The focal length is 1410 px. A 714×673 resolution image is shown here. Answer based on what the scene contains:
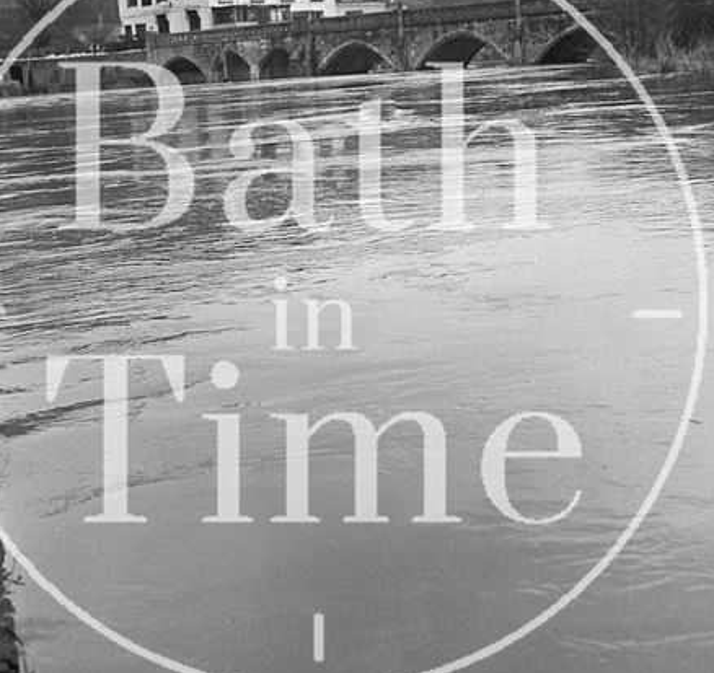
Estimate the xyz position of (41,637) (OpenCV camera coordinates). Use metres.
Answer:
(-1.14, 1.09, 5.07)

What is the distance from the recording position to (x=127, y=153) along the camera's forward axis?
84.3 feet

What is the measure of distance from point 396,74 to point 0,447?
66746 millimetres

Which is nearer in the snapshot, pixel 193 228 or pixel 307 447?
pixel 307 447

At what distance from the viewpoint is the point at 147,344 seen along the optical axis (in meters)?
9.41

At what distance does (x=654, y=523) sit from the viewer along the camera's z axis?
19.4 feet

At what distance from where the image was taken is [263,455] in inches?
277

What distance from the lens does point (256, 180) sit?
19.5 m

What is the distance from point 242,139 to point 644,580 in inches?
919

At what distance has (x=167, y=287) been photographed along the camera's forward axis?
11474mm

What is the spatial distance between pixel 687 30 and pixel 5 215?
39806mm

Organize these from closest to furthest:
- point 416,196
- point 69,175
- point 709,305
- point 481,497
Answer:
point 481,497 < point 709,305 < point 416,196 < point 69,175

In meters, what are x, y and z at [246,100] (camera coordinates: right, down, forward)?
(-3.81, -8.18, 48.74)

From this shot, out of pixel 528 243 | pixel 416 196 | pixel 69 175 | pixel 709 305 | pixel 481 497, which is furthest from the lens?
pixel 69 175

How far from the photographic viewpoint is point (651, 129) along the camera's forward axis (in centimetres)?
2462

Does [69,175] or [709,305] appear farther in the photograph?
[69,175]

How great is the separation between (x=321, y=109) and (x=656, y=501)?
32.5 meters

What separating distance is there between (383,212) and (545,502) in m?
9.42

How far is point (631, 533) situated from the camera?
5.82 metres

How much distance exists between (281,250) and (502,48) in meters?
58.4

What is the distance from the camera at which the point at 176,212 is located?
16399 mm

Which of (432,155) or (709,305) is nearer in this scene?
(709,305)

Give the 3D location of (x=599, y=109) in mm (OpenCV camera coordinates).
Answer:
(5255, -4922, 30816)
